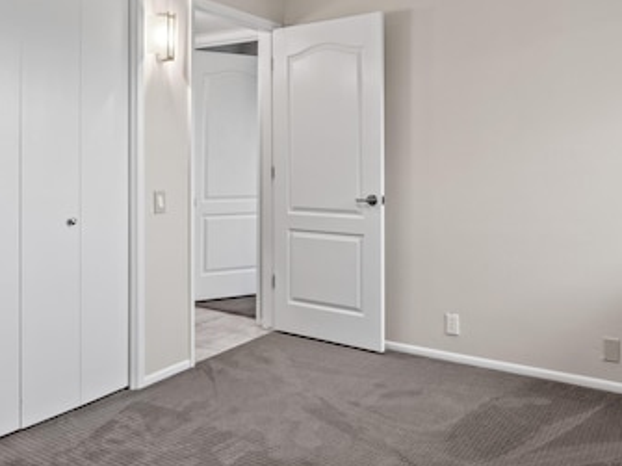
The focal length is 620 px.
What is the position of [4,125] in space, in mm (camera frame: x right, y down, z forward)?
(-1345, -473, 2641)

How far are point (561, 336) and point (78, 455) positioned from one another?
8.37 feet

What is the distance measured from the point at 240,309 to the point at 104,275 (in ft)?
7.37

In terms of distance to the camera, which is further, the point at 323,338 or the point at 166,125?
the point at 323,338

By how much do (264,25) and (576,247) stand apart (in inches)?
95.6

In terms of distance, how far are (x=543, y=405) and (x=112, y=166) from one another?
2.49 meters

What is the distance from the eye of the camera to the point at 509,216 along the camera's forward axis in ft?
12.0

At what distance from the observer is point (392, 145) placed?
4007mm

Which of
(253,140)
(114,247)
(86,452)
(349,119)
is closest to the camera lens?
(86,452)

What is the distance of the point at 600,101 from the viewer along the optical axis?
10.9 feet

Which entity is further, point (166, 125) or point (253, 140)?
point (253, 140)

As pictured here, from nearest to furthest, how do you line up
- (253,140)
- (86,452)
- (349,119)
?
1. (86,452)
2. (349,119)
3. (253,140)

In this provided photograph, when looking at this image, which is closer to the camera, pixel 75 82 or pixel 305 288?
pixel 75 82

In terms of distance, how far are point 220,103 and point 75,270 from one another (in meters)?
2.99

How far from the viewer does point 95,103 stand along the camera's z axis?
120 inches

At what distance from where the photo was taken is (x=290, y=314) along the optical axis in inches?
175

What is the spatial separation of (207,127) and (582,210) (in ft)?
11.0

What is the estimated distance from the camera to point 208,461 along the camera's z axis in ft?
8.48

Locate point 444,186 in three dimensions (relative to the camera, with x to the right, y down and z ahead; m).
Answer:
(0.81, -0.29, 3.86)

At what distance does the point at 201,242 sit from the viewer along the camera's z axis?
5.66 metres

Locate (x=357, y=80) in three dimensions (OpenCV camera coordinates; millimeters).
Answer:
(294, -981, 3955)

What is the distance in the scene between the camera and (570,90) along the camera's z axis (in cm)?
340

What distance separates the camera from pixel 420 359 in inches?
155
